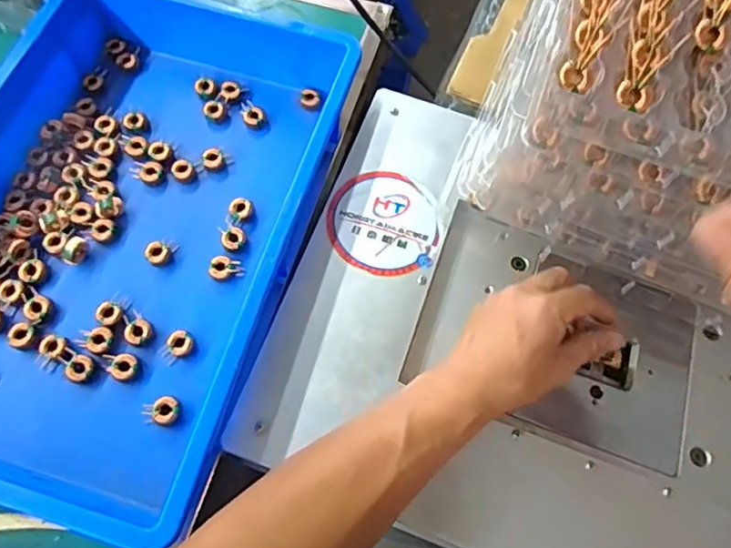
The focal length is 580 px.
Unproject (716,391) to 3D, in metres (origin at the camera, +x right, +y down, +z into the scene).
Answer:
(0.283, 0.094, 0.484)

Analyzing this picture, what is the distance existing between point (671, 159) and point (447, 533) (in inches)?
13.42

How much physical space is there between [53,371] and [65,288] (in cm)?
7.1

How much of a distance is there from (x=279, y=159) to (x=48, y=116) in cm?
21.4

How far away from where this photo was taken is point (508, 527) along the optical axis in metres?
0.505

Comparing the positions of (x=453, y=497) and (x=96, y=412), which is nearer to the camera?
(x=96, y=412)

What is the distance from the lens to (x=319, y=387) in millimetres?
435

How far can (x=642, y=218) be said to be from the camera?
44.6 centimetres

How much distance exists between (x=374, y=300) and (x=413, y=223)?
78mm

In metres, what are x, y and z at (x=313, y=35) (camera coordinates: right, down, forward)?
(-0.048, -0.219, 0.518)

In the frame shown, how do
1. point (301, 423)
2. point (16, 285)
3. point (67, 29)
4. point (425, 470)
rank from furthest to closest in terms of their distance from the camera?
1. point (67, 29)
2. point (16, 285)
3. point (301, 423)
4. point (425, 470)

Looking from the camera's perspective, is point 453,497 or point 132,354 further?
point 453,497

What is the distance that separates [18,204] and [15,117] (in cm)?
7.5

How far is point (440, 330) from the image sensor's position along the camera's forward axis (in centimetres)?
47.6

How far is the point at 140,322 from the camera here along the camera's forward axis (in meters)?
0.469

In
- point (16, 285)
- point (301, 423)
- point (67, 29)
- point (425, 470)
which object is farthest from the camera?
point (67, 29)

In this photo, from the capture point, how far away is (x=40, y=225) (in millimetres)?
487

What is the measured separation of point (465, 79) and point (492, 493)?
1.247 feet

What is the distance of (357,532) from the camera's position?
362 mm

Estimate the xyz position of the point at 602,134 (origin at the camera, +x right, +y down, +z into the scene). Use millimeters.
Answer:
(153, -91, 377)

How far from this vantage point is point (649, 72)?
36.0cm

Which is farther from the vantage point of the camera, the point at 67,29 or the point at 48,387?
the point at 67,29

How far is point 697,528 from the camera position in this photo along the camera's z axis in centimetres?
45.9
